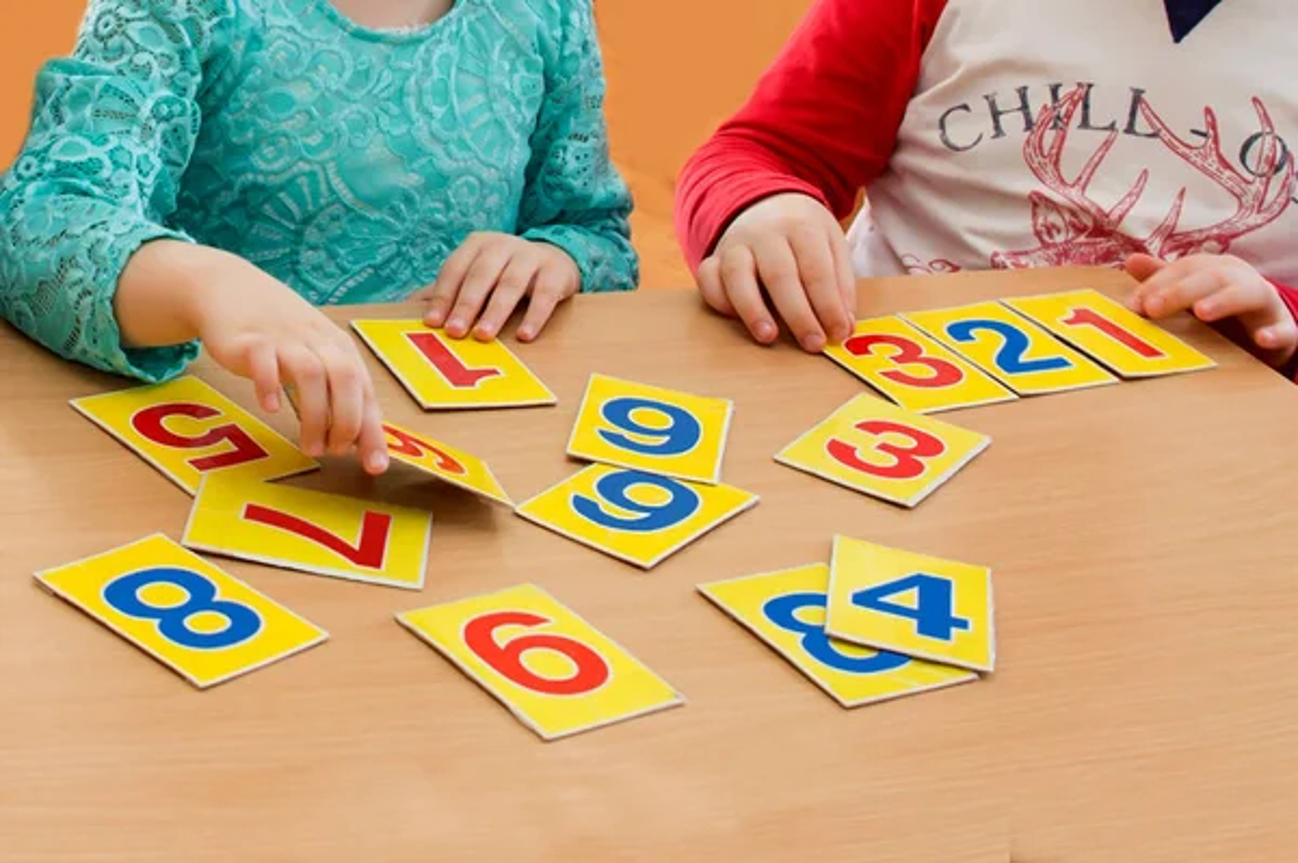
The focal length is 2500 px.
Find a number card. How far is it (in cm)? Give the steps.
Pixel: (182, 611)
Edges: (37, 574), (314, 645)
Size in pixels = sqrt((314 - 37)**2 + (645 - 574)**2) = 286 px
Physical size ~ 11.3 cm
Depth = focal length * physical size / size in pixels = 2500 * 11.3 / 286 = 98.8 cm
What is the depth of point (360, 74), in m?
1.460
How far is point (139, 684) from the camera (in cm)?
94.5
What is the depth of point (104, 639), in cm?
97.0
